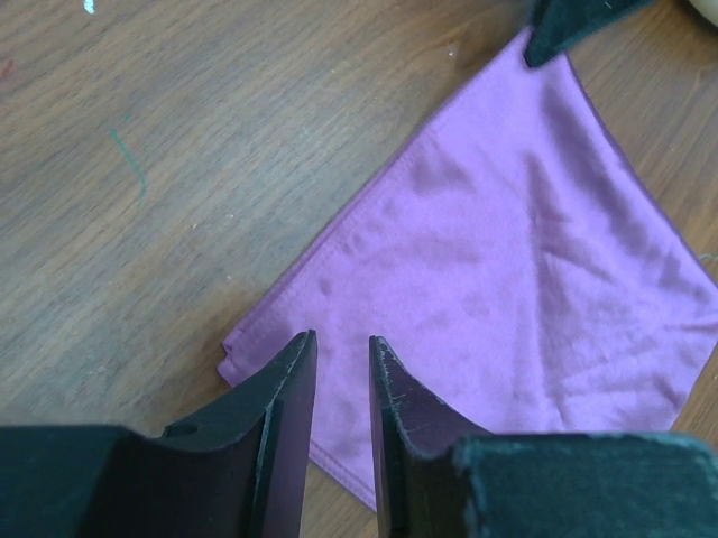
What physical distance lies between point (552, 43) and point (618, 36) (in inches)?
4.32

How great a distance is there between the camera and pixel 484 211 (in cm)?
24.5

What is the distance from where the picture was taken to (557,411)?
25.7 centimetres

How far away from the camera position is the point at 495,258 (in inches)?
9.70

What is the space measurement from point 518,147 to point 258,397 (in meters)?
0.223

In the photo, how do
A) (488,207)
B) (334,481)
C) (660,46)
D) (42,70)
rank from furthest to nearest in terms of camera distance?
(660,46) > (488,207) > (334,481) > (42,70)

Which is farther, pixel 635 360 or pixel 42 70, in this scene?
pixel 635 360

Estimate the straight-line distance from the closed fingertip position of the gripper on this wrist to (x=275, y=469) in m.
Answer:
0.065

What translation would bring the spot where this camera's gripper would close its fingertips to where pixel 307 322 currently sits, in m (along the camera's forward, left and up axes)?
(0.062, 0.020, 0.001)

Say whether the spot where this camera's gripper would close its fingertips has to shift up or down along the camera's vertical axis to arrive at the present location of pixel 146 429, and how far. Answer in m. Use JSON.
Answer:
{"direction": "down", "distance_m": 0.043}

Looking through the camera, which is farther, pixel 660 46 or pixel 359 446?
pixel 660 46

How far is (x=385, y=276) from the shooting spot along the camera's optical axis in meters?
0.225

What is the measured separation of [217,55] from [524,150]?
174 mm

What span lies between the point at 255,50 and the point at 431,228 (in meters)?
0.123

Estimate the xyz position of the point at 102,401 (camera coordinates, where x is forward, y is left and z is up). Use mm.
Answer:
(181, 111, -54)

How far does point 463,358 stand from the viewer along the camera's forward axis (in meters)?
0.238

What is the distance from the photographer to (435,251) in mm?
235

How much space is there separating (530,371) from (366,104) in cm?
17.4

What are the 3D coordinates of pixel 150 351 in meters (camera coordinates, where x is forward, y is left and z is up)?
(0.188, 0.093, -0.034)

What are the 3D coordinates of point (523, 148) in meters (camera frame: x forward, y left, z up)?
(0.257, -0.093, 0.073)

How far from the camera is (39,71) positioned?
17.7 cm

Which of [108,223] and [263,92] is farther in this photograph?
[263,92]

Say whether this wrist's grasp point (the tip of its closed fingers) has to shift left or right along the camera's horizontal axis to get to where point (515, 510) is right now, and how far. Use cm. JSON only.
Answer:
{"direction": "right", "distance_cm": 1.9}

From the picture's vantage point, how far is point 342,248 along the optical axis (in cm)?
21.8

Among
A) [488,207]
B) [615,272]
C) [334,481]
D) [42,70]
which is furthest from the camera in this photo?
[615,272]

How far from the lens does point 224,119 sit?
201mm

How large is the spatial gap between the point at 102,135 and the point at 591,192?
268 mm
